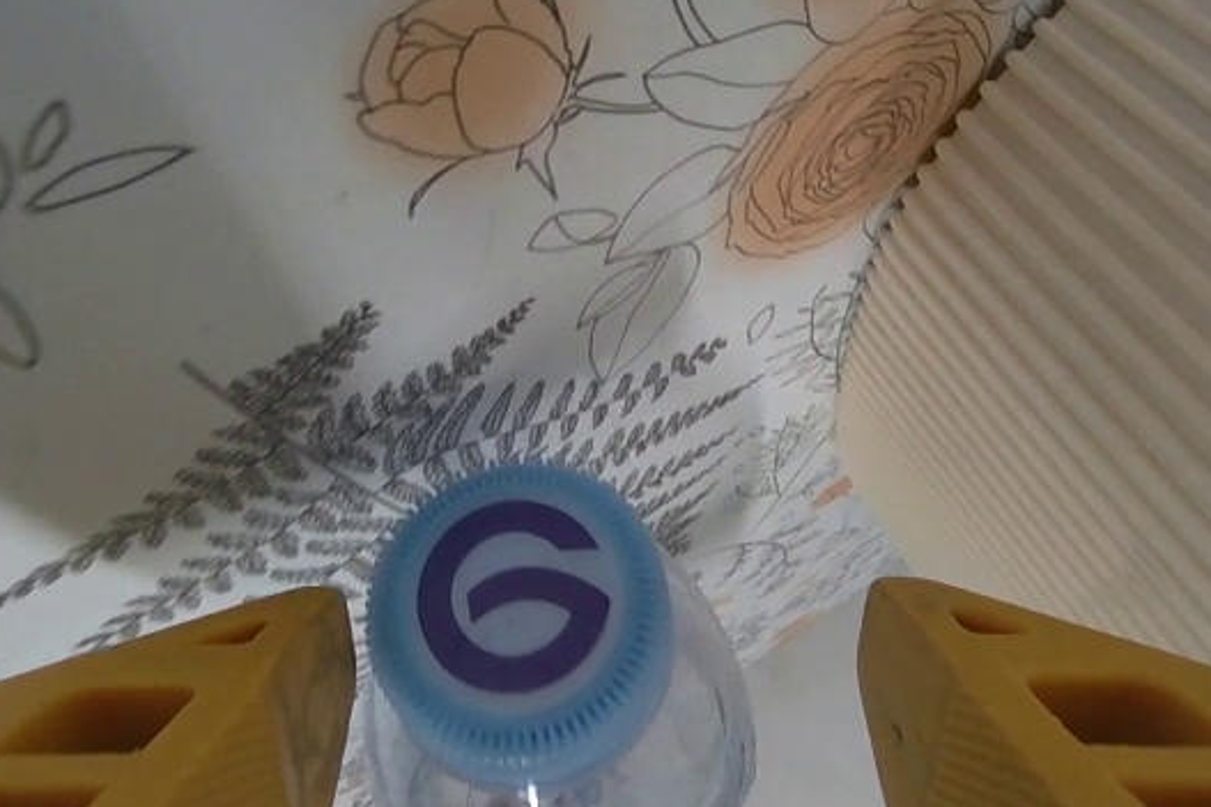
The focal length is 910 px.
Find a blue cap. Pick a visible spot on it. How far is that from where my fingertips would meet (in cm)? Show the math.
Where the fingertips would meet: at (603, 620), depth ≈ 9.3 cm
Blue cap: at (520, 603), depth ≈ 9.0 cm
Forward = object depth − fingertip depth = 9.0 − 9.3 = -0.3 cm
Right of the fingertips ≈ -0.8 cm
Down from the fingertips ≈ -0.3 cm
Distance = √(forward² + right² + down²) = √((-0.3)² + (-0.8)² + (-0.3)²) = 0.9 cm
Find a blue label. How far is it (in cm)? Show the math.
Position in the image: (490, 672)
Opposite edges: (418, 619), (584, 580)
Apparent size = √((584 − 418)² + (619 − 580)²) = 171 px
Actual size ≈ 1.7 cm
Depth = focal length × actual size ÷ apparent size = 910 × 1.7 ÷ 171 = 9.0 cm
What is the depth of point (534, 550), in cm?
9.3
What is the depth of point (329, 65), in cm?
6.0
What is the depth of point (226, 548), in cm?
10.2
